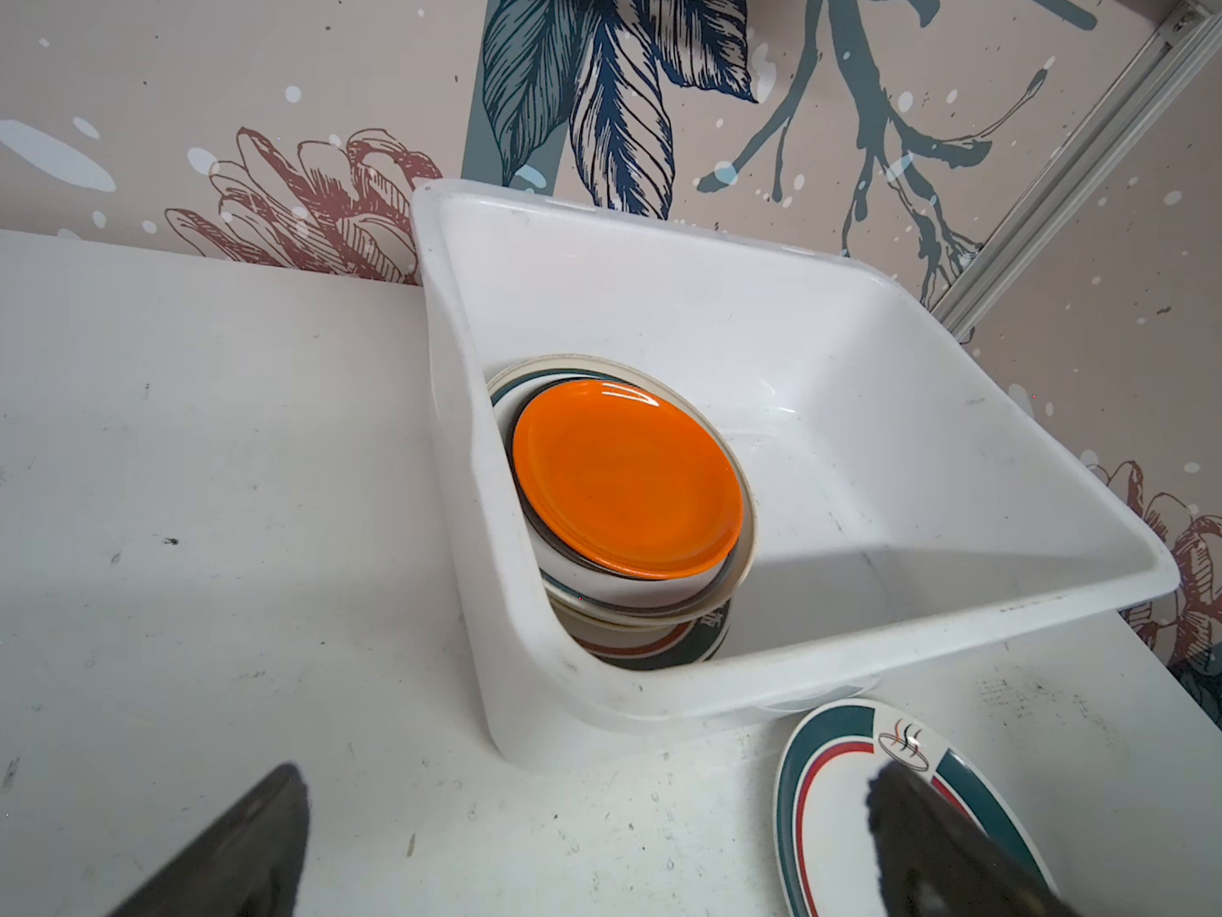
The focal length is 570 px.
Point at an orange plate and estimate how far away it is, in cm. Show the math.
Position in the image: (626, 478)
Endpoints: (517, 425), (739, 536)
Size in pixels = √((739 - 517)² + (536 - 425)²) = 248 px
True size ≈ 14.9 cm
Depth = focal length × true size / size in pixels = 570 × 14.9 / 248 = 34.2 cm
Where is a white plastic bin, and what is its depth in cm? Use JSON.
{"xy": [941, 537], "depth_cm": 46.0}
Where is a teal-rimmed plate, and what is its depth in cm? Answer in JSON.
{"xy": [857, 735], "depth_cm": 35.2}
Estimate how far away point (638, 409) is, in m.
0.40
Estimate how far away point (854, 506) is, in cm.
51.7
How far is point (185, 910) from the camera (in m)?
0.07
